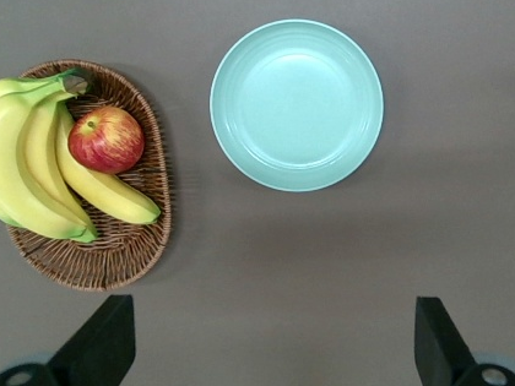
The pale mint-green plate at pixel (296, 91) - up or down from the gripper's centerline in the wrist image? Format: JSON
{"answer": "up"}
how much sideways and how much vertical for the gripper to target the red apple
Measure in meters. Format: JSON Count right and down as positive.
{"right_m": -0.212, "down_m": -0.017}
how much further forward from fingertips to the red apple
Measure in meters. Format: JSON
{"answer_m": 0.358}
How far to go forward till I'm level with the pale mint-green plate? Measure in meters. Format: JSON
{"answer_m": 0.403}
